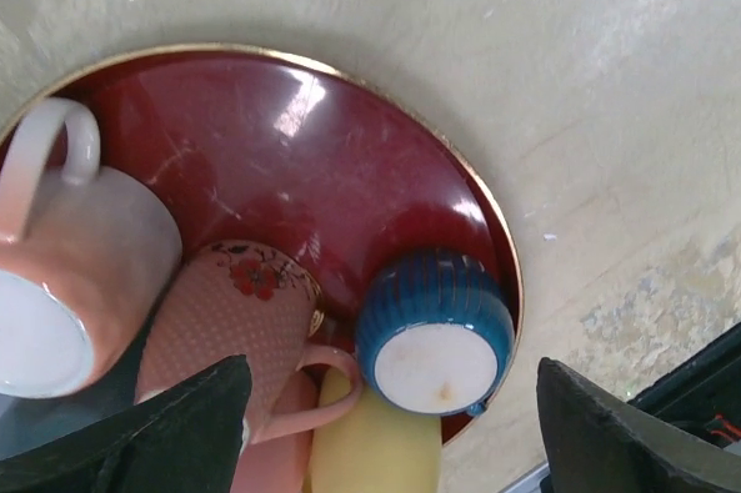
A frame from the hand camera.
In image terms, the vertical direction the pink mug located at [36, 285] must move to reach the red plate located at [283, 157] is up.
Toward the plain pink cup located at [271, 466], the red plate located at [283, 157] must move in the image in this vertical direction: down.
Which way the red plate located at [283, 157] moves to reach the pink mug, left or right in the image: left.
The pink mug, compared to the plain pink cup, appears on the left side in the image.
